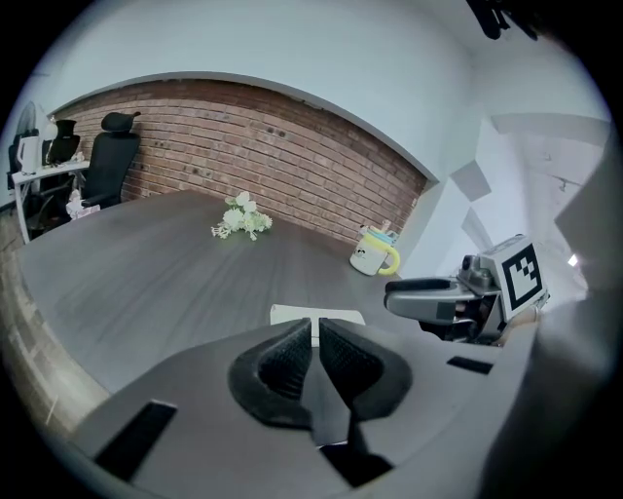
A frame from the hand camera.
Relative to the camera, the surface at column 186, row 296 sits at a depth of 17.4 centimeters.
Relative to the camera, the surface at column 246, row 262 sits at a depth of 31.5 centimeters.
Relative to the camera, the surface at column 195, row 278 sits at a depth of 21.1 centimeters.
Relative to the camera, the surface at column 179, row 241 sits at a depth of 26.7 centimeters.
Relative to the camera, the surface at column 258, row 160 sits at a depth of 73.4 centimeters.
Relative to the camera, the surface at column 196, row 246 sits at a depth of 28.2 centimeters.
